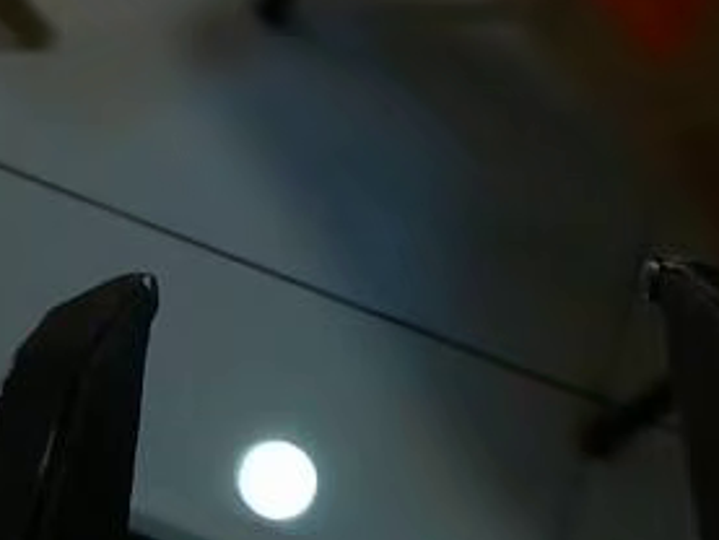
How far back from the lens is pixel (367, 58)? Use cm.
The camera is separated from pixel (367, 58) by 88.7 cm.

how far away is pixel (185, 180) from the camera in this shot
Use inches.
Pixel (185, 180) is at a depth of 33.3 in.

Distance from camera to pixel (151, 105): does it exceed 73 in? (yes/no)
no

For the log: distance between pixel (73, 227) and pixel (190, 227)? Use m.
Pixel (190, 227) lies at a distance from pixel (73, 227) of about 0.092 m.

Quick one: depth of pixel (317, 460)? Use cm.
Seen from the camera, pixel (317, 460) lies at a depth of 79.7 cm.

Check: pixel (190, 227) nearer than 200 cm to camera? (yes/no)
yes

